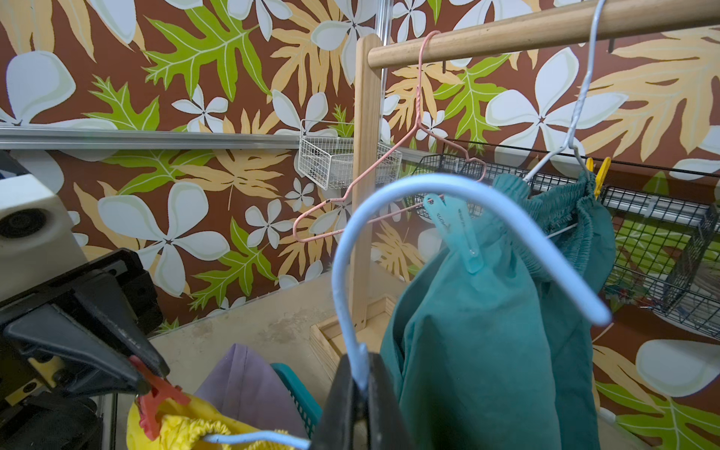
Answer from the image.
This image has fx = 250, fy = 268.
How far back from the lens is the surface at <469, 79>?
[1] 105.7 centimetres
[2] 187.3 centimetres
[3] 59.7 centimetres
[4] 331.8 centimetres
3
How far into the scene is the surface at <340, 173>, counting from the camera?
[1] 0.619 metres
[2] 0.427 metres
1
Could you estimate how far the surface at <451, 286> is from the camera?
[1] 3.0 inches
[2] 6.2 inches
2
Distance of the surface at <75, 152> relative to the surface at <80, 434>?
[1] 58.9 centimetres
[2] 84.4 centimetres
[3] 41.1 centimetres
3
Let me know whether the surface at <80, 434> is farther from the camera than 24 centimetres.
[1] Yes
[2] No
1
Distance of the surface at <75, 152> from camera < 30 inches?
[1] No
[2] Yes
2
